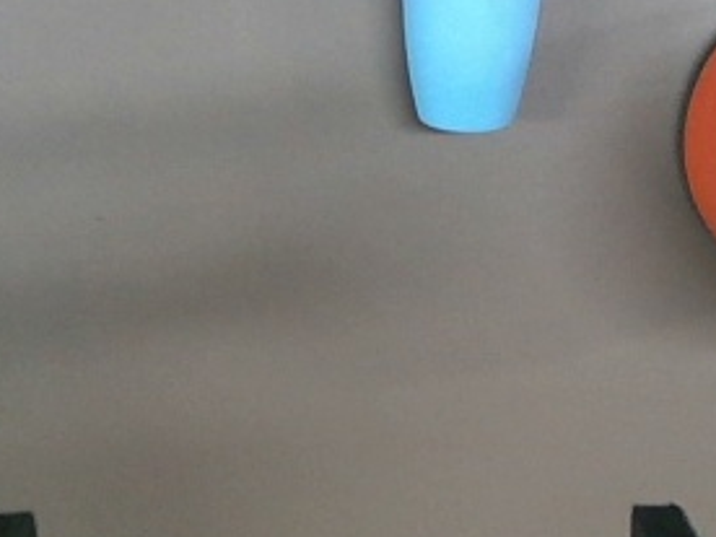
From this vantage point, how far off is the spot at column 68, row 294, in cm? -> Its depth is about 63.5 cm.
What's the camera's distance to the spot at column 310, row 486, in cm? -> The camera is 66.7 cm from the spot at column 310, row 486.
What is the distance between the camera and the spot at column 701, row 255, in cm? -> Around 60.3 cm.
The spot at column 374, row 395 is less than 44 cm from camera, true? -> nope
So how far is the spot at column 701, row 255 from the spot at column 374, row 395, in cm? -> roughly 22.0 cm
